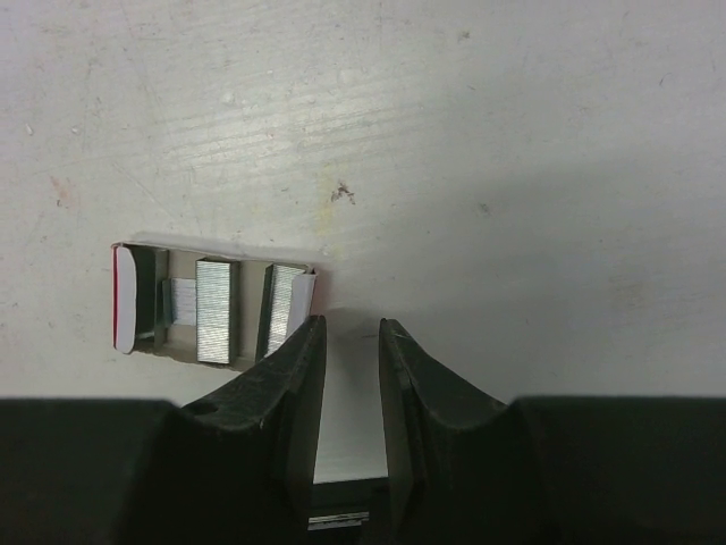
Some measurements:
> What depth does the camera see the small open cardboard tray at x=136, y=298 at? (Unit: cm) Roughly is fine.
15 centimetres.
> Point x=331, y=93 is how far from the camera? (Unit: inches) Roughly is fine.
6 inches.
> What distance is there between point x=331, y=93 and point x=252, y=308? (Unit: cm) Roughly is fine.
8 centimetres.
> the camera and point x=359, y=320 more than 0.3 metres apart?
No.
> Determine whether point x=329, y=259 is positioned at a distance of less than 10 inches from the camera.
Yes.
